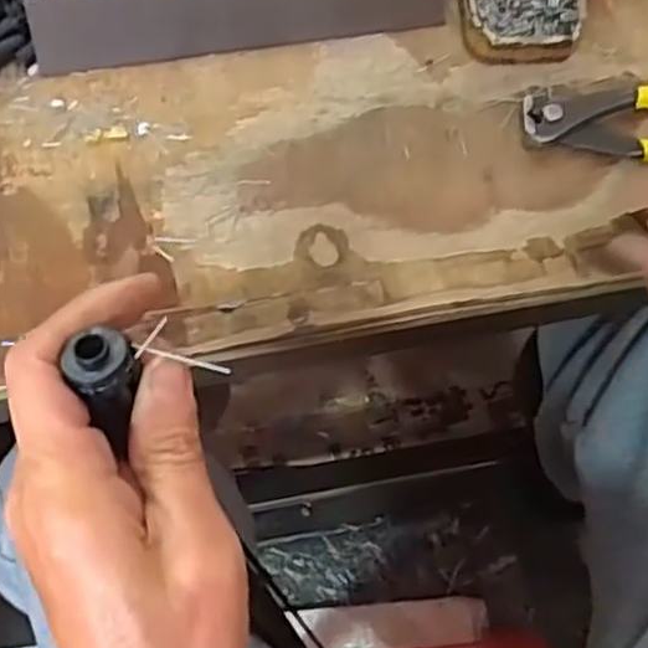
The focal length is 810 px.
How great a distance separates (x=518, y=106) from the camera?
418 mm

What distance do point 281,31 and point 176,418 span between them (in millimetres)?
269

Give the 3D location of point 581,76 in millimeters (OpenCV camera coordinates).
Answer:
(135, -130, 427)

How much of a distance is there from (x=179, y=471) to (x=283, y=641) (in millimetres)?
241

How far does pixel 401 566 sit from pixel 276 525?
0.553ft

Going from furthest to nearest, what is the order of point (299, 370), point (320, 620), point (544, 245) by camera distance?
point (299, 370) → point (320, 620) → point (544, 245)

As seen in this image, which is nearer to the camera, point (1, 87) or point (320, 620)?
point (1, 87)

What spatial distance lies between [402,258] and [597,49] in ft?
0.52

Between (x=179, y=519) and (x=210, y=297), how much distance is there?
6.90 inches

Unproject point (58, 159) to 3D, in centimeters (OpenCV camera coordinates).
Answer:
(-13.5, -8.4, 41.0)

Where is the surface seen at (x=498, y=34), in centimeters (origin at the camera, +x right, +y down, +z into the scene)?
(9.0, -15.0, 41.8)

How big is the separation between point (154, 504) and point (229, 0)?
0.979 ft

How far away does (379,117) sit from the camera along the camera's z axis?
1.381 feet

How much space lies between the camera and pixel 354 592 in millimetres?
1028

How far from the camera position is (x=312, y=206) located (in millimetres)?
404

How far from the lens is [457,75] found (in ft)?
1.41

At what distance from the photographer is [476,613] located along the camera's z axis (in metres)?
1.02

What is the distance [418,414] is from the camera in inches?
43.03

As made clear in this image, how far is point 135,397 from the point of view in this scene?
23.7 centimetres

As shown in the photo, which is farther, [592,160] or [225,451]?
[225,451]

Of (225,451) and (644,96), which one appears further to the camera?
(225,451)

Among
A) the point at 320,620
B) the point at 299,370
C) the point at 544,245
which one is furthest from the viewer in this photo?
the point at 299,370

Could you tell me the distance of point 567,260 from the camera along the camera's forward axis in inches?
15.48
